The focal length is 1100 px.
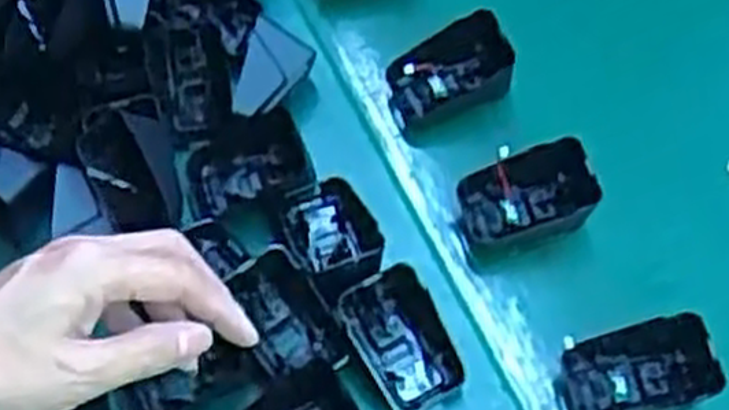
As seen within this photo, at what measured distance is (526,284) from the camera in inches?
24.28

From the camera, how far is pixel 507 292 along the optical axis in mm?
613

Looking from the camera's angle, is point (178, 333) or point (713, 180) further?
point (713, 180)

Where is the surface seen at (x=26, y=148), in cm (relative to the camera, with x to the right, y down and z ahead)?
(-19.4, -3.3, 61.9)

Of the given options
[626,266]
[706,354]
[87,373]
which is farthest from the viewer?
[626,266]

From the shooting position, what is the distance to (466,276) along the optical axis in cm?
61.7

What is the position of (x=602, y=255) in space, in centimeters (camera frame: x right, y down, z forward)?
(12.9, 2.8, 61.9)

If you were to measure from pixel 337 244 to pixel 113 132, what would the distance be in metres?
0.14

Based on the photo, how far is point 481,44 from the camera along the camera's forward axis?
2.125ft

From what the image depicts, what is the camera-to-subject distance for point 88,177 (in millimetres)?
595

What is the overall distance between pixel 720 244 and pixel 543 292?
0.327ft

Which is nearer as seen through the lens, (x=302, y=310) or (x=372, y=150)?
(x=302, y=310)

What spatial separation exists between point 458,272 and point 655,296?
104mm

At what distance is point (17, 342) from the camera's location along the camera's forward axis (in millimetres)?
398

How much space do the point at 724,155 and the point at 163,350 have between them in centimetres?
37.3

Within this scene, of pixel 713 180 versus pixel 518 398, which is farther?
pixel 713 180

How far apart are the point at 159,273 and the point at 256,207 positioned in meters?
0.19

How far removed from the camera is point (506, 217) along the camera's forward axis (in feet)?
2.02

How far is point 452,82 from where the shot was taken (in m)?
0.66

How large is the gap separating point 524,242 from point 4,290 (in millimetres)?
315

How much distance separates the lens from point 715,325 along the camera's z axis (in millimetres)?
601

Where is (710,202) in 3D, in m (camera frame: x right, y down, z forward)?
(0.191, -0.001, 0.641)

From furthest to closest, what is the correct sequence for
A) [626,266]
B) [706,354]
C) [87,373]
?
[626,266] > [706,354] > [87,373]
